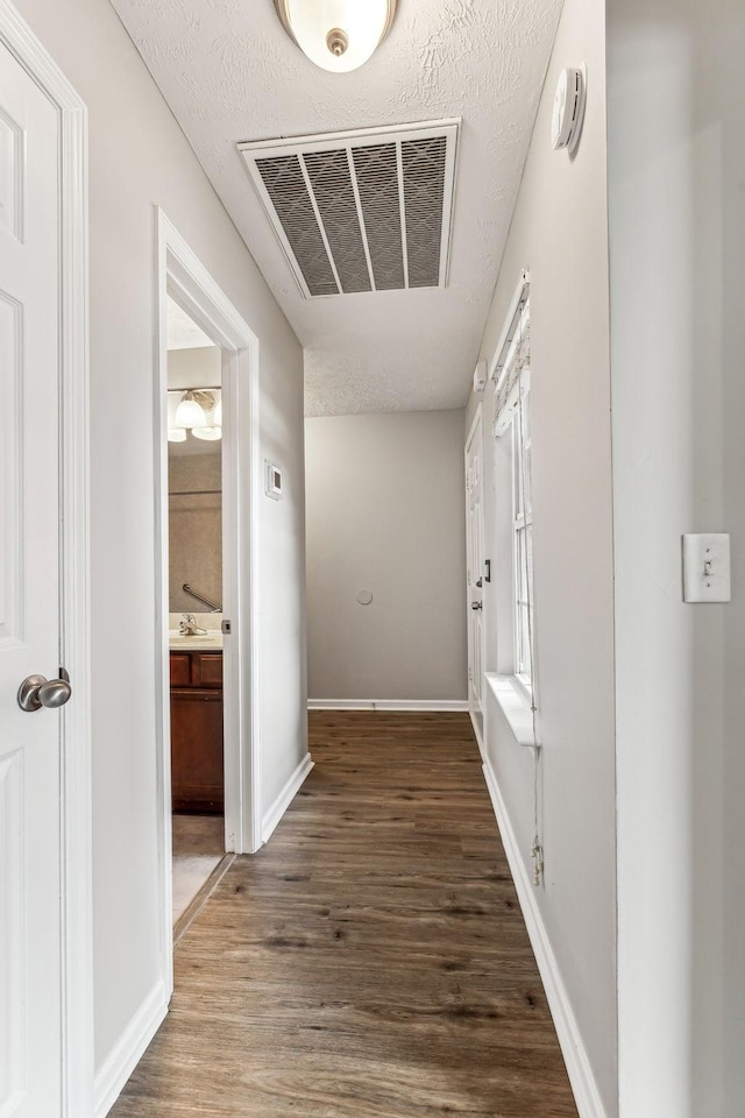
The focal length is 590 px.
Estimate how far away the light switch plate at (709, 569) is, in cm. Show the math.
Edge pixels: (706, 533), (706, 604)
Physical size ≈ 12.1 cm
Apparent size = 604 - 533 = 71 px
Distance = focal length · physical size / apparent size = 590 · 12.1 / 71 = 100.5 cm
